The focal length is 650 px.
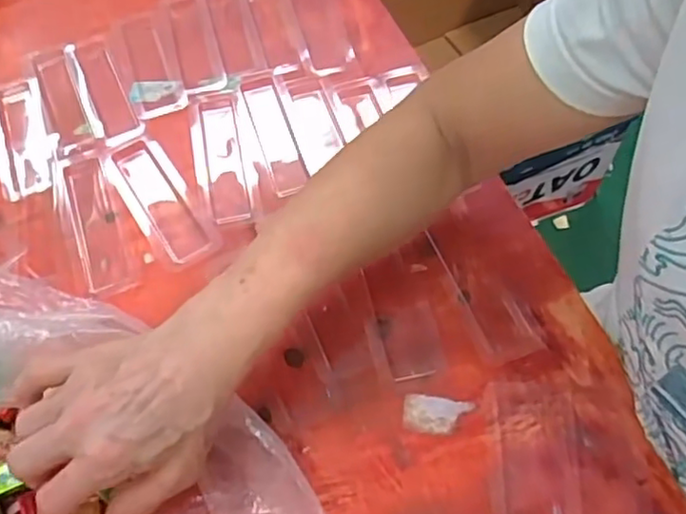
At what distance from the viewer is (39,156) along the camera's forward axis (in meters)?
0.522

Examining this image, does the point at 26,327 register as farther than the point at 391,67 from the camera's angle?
No

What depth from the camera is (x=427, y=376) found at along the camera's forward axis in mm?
429

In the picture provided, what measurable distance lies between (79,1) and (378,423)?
0.508 m

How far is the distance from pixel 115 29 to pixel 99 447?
0.423 meters

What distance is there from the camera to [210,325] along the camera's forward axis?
1.180ft

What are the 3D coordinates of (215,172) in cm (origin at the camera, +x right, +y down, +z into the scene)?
(-10.3, -6.8, 51.2)

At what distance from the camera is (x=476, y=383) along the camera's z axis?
0.428 meters

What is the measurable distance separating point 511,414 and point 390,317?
9.9cm

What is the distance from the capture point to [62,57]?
22.96 inches

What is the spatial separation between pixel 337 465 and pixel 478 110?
0.233 meters

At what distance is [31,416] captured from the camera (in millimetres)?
354

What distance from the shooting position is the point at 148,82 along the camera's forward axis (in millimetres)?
572

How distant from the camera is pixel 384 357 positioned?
0.442 meters

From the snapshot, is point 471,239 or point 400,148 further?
point 471,239

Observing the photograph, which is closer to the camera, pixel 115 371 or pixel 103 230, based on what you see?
pixel 115 371

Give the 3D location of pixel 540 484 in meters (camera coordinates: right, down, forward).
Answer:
(0.118, 0.135, 0.402)

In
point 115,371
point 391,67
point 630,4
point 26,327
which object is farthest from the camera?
point 391,67

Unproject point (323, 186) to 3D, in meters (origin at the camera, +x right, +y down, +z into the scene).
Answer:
(-0.012, -0.043, 0.388)

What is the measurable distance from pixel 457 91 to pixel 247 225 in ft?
0.627

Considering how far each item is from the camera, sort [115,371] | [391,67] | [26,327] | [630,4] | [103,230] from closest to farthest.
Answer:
[630,4], [115,371], [26,327], [103,230], [391,67]

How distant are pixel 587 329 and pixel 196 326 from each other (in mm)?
261

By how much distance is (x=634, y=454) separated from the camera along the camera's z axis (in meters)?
0.406
